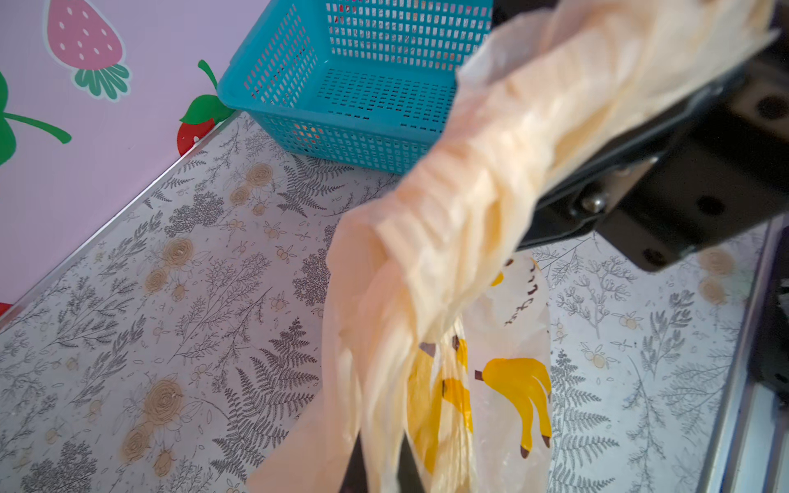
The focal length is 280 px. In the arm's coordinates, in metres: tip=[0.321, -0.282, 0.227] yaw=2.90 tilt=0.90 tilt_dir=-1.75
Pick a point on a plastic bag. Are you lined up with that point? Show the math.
Plastic bag: pixel (582, 69)
Going straight down, the gripper lands at: (398, 402)
Error right in the image: about 0.044 m
Error up in the image: about 0.057 m
Image right, in the arm's axes = (cos(yaw), sin(yaw)) = (cos(2.90), sin(2.90)) = (-0.971, 0.239)
Image up, in the arm's axes = (-sin(yaw), cos(yaw)) = (-0.239, -0.971)
Move = error right * image right + error up * image up = 0.044 * (-0.971, 0.239) + 0.057 * (-0.239, -0.971) = (-0.056, -0.045) m
New position = tip + move = (0.321, -0.282) + (-0.056, -0.045) = (0.265, -0.327) m
Distance to move = sqrt((-0.056)^2 + (-0.045)^2) = 0.072 m
Lined up (within 0.02 m)? 0.072 >= 0.02, so no
